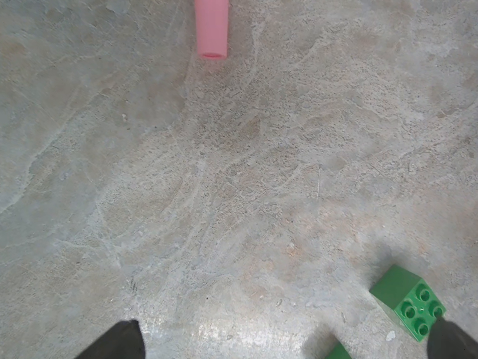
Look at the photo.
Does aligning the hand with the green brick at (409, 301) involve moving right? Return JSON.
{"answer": true}

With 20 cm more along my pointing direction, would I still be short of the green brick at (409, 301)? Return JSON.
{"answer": false}

